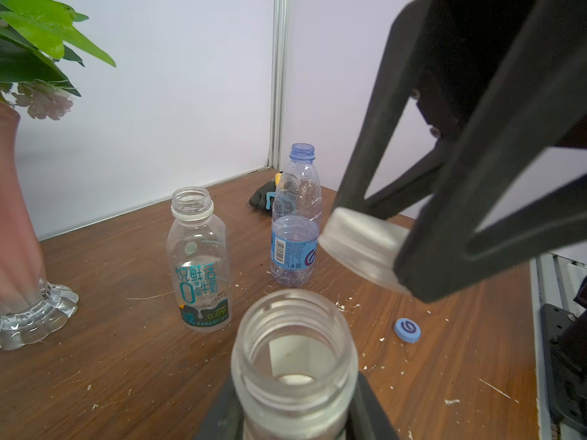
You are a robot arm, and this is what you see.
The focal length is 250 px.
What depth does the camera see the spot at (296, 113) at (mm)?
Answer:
Somewhere near 748 mm.
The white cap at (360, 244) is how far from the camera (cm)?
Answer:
Maybe 7.7 cm.
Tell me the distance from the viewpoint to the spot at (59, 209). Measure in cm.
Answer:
Roughly 44.6 cm from the viewpoint.
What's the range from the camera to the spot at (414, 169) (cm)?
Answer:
I'd estimate 11.4 cm.
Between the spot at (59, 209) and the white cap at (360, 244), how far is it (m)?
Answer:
0.587 m or so.
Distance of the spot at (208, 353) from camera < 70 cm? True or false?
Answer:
True
